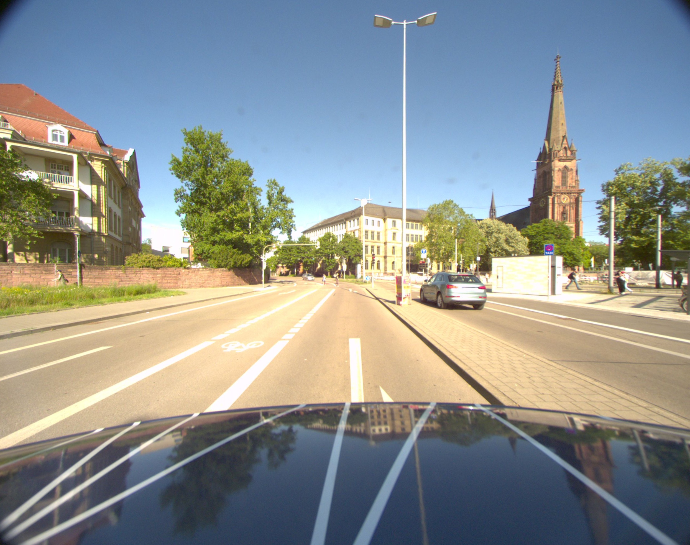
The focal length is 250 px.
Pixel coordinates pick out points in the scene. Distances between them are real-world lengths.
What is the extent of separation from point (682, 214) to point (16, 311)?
68.1 m

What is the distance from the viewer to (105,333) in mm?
7971

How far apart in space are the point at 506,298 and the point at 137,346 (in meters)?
18.5

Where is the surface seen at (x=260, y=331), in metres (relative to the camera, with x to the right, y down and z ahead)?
(-2.55, 1.80, 7.67)

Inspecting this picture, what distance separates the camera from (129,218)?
134 ft

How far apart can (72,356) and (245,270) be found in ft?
97.8

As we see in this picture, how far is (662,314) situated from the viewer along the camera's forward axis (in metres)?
10.1

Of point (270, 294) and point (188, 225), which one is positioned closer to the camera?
point (270, 294)

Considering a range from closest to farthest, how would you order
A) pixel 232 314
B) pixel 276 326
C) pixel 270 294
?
pixel 276 326, pixel 232 314, pixel 270 294

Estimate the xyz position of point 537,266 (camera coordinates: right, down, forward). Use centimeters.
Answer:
(1344, -39, 1741)

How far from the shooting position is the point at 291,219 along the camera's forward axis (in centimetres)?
3495

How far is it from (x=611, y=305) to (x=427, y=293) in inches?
400

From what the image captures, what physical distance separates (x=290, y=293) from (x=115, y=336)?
15.4 meters

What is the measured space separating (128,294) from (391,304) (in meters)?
16.3

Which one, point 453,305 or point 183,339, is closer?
point 183,339

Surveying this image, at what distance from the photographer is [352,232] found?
71.2m

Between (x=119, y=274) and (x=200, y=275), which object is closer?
(x=119, y=274)

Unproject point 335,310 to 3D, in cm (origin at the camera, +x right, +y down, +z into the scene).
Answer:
(-39, 175, 1162)

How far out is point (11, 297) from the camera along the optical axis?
37.6ft

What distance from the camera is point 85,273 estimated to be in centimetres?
2069

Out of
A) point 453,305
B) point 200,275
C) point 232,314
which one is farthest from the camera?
point 200,275

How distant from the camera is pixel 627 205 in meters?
41.1

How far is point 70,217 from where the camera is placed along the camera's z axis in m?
32.4
